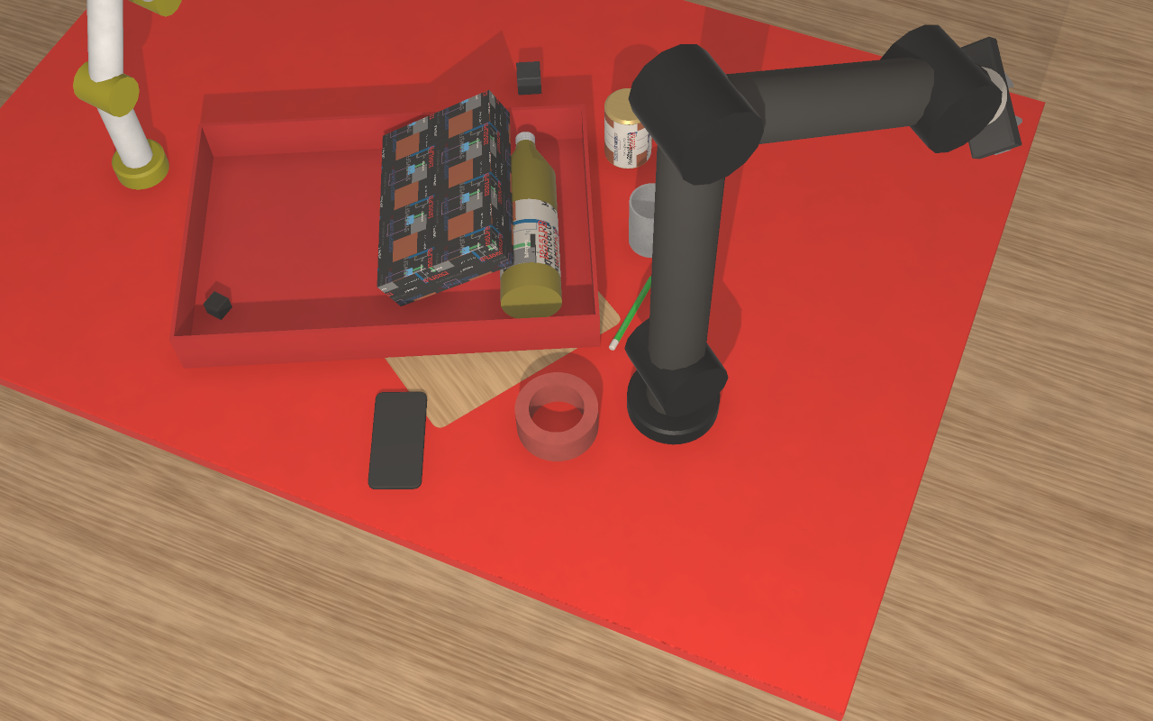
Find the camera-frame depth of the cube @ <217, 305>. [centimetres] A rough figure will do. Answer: 194
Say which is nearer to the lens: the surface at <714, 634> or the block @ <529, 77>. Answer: surface at <714, 634>
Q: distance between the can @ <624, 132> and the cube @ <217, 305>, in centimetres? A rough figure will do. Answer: 66
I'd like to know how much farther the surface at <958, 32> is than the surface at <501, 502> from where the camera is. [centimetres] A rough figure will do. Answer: 130
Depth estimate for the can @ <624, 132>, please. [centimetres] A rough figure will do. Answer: 202
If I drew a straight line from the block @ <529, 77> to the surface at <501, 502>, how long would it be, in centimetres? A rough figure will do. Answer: 74
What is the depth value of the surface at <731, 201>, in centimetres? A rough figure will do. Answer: 206
